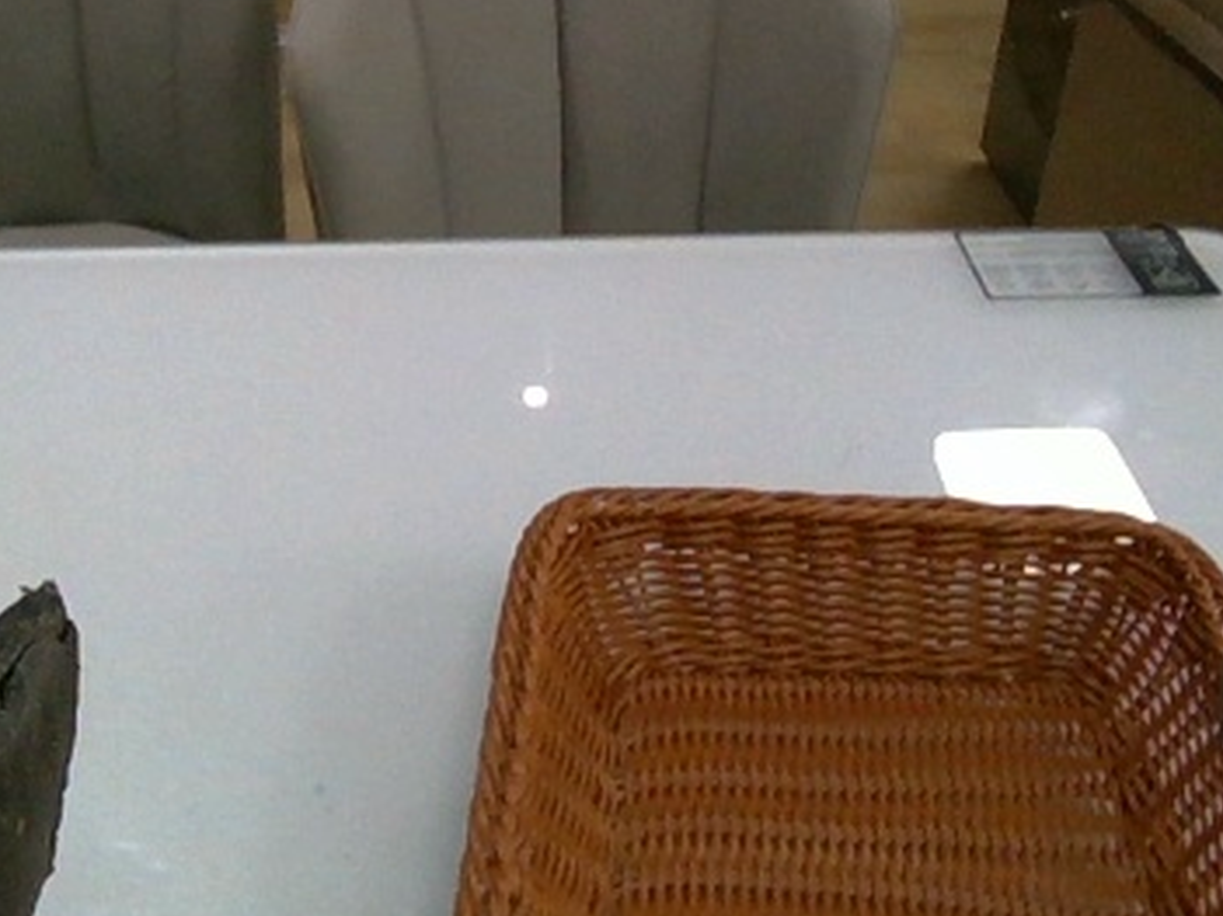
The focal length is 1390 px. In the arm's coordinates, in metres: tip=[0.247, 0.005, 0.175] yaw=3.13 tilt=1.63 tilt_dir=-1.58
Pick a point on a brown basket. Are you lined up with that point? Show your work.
Brown basket: at (865, 844)
Spot straight below the gripper: below the image
Offset right in the image ≈ 0.092 m
Offset up in the image ≈ 0.255 m
Image right, in the arm's axes = (cos(yaw), sin(yaw)) = (cos(3.13), sin(3.13)) = (-1.000, 0.012)
Image up, in the arm's axes = (-sin(yaw), cos(yaw)) = (-0.012, -1.000)
Move = offset right × image right + offset up × image up = 0.092 × (-1.000, 0.012) + 0.255 × (-0.012, -1.000) = (-0.095, -0.254) m
Target = tip + move = (0.247, 0.005) + (-0.095, -0.254) = (0.152, -0.249) m
Distance to move = √((-0.095)² + (-0.254)²) = 0.271 m
Lined up (within 0.02 m)? 0.271 ≥ 0.02, so no
